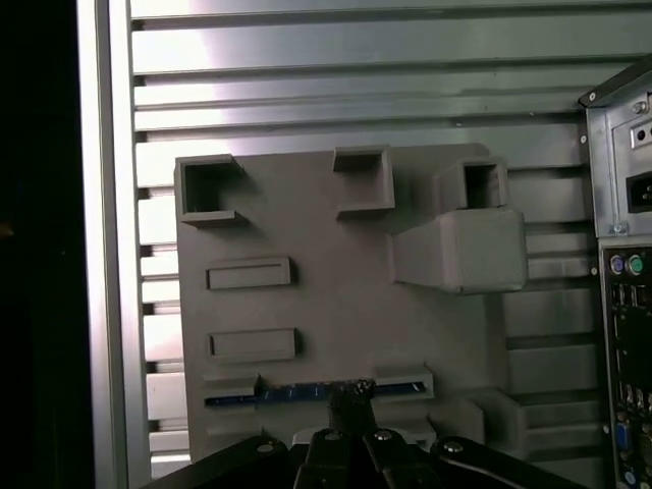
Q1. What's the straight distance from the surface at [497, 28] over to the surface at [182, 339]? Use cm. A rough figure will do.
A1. 31cm.

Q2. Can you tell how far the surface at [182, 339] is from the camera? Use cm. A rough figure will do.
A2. 27cm.

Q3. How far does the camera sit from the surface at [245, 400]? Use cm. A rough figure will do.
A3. 25cm.

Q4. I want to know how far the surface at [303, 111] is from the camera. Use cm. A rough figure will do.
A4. 28cm.

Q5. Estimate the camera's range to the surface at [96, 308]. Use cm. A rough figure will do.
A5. 27cm.

